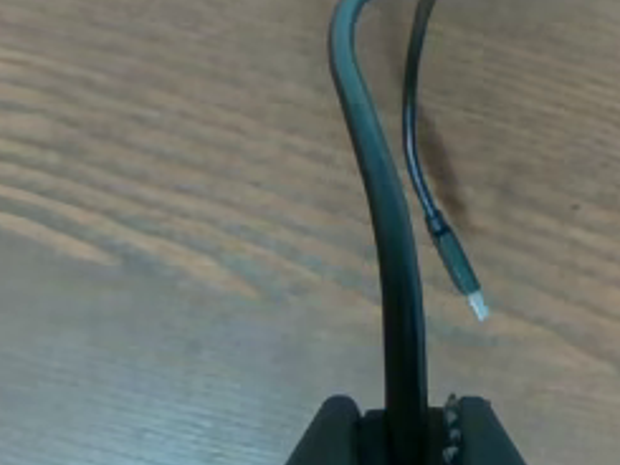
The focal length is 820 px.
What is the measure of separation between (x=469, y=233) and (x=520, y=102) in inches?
2.61

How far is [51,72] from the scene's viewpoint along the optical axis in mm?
371

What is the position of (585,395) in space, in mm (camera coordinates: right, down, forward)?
(122, 72, 357)

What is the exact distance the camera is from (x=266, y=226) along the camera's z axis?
0.364 metres

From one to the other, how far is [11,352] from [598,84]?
0.283 metres

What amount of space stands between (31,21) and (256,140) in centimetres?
11.3

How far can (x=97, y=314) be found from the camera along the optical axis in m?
0.360

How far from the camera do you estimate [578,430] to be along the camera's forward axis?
355 mm

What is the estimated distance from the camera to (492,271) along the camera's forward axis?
36.2 cm

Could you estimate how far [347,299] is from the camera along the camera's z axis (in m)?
0.360

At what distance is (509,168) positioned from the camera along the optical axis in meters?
0.367

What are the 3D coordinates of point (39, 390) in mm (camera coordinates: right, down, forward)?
(-108, 63, 357)

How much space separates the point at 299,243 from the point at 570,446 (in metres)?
0.147

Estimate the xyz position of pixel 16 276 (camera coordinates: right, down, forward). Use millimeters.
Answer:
(-120, 17, 362)

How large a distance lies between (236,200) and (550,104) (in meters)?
0.150

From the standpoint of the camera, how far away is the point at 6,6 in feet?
1.226

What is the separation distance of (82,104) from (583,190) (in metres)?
0.227

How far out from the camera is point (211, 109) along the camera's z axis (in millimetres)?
369
